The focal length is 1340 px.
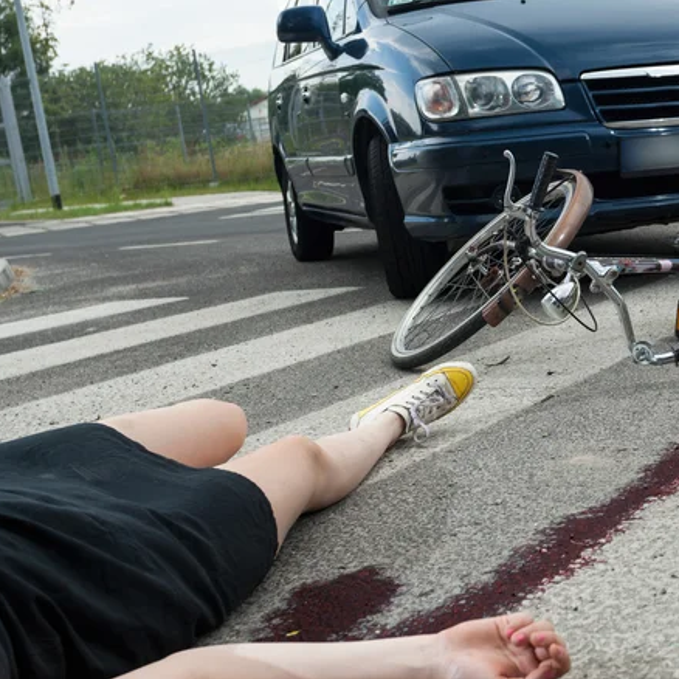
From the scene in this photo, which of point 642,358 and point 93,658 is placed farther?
point 642,358

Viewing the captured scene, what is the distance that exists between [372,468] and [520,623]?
147cm

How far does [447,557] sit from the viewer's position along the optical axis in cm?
275

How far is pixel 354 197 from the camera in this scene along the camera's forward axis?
6629mm

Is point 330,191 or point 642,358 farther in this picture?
point 330,191

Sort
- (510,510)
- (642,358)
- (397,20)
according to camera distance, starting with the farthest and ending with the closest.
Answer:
1. (397,20)
2. (642,358)
3. (510,510)

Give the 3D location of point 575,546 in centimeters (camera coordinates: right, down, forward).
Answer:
(48, 42, 268)

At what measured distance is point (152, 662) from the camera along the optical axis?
2194 mm

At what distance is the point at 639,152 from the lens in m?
5.58

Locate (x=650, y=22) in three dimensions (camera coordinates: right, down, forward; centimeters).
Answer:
(135, -138, 579)

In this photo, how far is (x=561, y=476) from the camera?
10.5 feet

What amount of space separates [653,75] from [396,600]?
3.66 m

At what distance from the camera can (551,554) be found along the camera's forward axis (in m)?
2.67

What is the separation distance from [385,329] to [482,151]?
85cm

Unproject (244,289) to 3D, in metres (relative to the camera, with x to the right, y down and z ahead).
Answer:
(-0.55, -0.29, 7.77)

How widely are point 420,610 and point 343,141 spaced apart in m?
4.36

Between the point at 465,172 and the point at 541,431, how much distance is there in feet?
6.80

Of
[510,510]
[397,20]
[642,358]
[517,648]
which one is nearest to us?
[517,648]

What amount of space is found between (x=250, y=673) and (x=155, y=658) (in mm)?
224

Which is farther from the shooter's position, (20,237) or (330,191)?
(20,237)

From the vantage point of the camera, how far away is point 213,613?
8.01 feet

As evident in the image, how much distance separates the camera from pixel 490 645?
2.06 m

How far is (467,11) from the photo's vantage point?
6.06 metres
